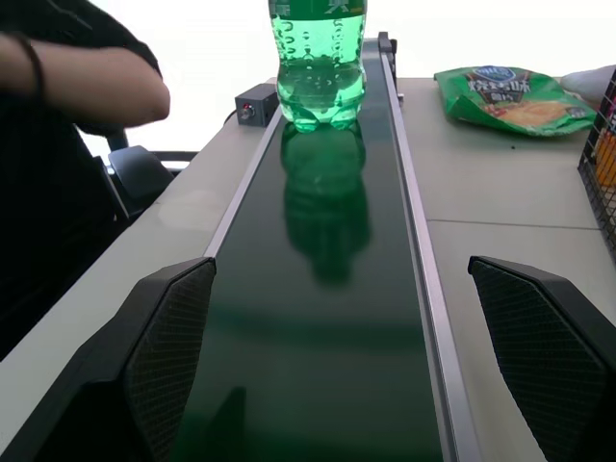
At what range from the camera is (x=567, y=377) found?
0.212ft

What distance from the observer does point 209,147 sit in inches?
16.99

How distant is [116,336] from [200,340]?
1.10 inches

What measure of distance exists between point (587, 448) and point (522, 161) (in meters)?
0.345

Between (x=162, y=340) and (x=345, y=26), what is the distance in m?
0.222

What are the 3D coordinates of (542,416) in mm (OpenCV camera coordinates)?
(45, 36, 72)

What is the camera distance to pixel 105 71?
0.423m

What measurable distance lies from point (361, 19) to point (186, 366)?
22.7cm

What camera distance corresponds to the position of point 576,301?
70 mm

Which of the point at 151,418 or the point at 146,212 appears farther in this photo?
the point at 146,212

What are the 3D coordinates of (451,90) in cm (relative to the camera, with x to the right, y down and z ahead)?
(16.5, -16.2, 43.3)

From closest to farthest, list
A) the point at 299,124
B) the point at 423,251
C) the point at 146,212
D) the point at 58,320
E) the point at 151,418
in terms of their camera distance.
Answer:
the point at 151,418 → the point at 423,251 → the point at 58,320 → the point at 299,124 → the point at 146,212

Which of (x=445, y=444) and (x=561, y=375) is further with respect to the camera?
(x=445, y=444)

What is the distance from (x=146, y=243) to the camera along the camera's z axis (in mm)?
286

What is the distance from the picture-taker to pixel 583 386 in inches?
2.39

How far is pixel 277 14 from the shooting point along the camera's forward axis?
236 mm

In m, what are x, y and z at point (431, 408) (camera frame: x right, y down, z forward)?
(0.034, 0.048, 0.103)

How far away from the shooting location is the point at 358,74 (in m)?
0.251

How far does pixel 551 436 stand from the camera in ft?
0.226

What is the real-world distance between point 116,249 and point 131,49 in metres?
0.321

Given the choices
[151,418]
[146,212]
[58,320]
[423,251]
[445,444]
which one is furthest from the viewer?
[146,212]

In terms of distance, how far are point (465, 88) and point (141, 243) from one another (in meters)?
0.382

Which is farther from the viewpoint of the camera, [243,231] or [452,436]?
[243,231]
